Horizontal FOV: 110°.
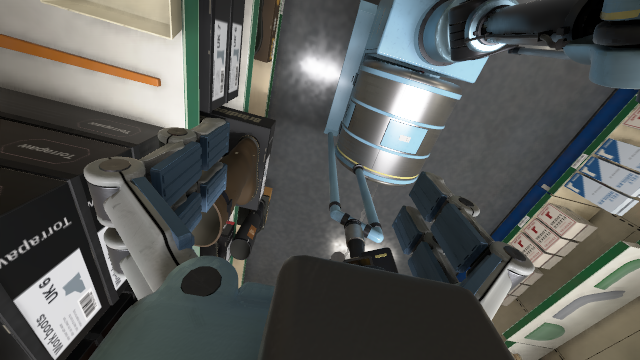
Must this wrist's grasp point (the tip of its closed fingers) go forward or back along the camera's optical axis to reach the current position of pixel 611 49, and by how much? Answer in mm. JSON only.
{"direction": "forward", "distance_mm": 69}

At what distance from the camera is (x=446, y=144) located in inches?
63.92

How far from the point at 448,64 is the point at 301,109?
3.063 feet

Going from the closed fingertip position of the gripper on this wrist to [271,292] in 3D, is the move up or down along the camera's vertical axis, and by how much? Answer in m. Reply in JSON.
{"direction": "down", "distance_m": 0.027}

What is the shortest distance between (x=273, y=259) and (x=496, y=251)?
7.741 ft

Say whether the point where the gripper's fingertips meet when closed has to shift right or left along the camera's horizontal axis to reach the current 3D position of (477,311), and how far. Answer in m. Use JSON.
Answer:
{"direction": "right", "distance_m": 0.022}

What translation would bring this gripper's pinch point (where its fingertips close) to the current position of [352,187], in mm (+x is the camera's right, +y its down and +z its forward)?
(260, 60, 1671)

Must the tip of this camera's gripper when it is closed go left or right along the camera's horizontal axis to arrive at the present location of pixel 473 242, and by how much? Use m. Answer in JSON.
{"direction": "right", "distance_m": 0.063}

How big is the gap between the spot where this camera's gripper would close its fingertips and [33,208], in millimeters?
372

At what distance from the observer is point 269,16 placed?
102.6cm

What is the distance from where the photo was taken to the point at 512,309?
6.813 feet

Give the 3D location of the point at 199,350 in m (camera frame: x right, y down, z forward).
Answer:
(-0.020, 0.028, 0.037)

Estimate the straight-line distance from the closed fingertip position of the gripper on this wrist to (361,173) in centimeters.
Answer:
80.0

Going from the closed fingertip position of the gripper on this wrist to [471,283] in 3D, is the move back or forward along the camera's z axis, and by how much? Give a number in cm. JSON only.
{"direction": "back", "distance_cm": 7.9}

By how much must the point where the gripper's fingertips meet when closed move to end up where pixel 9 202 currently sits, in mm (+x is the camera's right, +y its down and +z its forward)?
(-358, 26, 112)

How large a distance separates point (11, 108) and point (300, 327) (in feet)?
2.33

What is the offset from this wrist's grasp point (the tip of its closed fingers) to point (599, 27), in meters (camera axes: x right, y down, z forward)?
(0.279, -0.152, 0.077)

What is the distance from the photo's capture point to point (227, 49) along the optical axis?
2.268 ft

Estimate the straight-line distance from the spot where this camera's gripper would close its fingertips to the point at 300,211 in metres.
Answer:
1.83

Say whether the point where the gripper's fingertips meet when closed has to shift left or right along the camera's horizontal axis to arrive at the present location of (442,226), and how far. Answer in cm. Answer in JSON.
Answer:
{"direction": "right", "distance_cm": 6.1}
